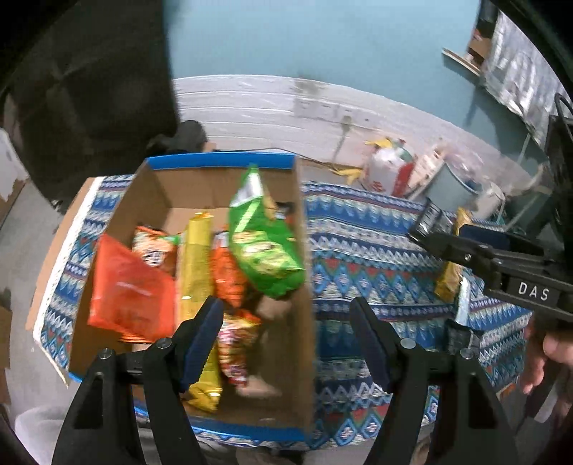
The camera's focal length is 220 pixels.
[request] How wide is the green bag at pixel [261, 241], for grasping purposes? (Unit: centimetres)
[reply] 6.3 cm
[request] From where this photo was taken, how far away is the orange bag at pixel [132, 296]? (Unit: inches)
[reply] 6.3 in
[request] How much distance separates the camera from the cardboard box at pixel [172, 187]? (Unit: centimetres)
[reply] 31.0 cm
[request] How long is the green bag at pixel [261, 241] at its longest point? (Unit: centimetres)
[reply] 11.1 cm
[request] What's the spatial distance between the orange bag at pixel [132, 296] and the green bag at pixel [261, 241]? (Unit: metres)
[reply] 0.135 m
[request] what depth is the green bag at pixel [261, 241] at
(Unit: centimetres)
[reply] 20.7 cm
